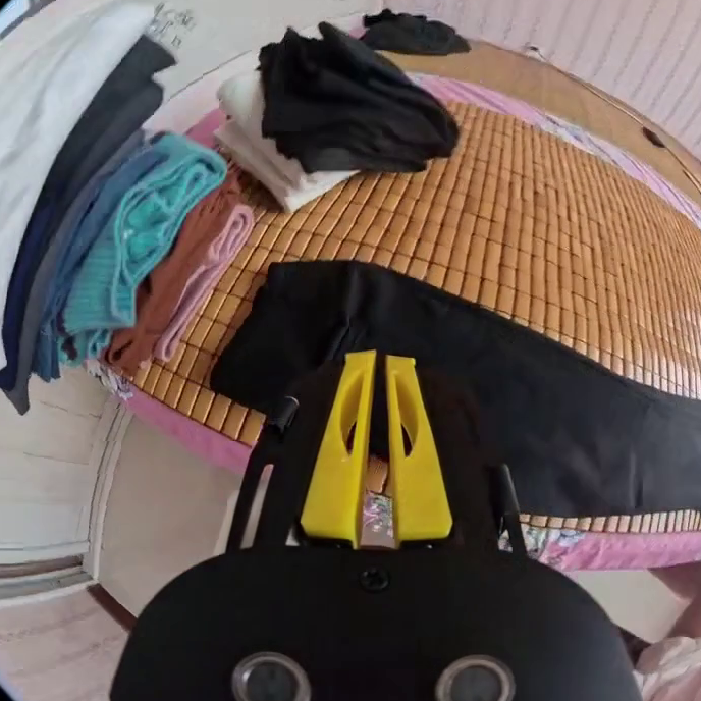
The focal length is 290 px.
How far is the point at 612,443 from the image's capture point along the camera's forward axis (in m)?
0.27

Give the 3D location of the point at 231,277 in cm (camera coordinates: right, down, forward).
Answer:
(-17.6, -10.6, 40.1)

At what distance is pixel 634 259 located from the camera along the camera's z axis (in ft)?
1.24

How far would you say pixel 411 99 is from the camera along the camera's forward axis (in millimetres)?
324

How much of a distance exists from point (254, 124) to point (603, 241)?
65.3 cm

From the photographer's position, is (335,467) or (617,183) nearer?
(335,467)

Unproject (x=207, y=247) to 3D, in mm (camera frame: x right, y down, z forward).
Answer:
(-199, -140, 357)

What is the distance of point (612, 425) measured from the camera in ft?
0.92

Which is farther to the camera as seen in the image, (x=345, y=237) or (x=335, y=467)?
(x=345, y=237)

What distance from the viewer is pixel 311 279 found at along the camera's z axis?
1.233 ft

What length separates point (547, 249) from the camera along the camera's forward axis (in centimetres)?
38.6

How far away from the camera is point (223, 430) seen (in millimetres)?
334

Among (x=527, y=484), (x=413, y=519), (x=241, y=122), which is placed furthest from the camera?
(x=241, y=122)

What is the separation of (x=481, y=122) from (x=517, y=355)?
23.68 inches

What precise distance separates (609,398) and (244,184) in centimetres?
69.1

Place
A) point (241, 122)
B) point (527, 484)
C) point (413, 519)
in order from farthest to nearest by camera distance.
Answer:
1. point (241, 122)
2. point (527, 484)
3. point (413, 519)

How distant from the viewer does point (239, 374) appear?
1.138 ft

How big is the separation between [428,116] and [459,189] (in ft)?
0.45

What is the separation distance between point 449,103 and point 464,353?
693 mm

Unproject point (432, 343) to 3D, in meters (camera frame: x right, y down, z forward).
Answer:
(0.098, -0.008, 0.335)

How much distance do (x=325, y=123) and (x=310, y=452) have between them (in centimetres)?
38.9

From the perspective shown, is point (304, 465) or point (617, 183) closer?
point (304, 465)

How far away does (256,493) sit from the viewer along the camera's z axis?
2.76 inches
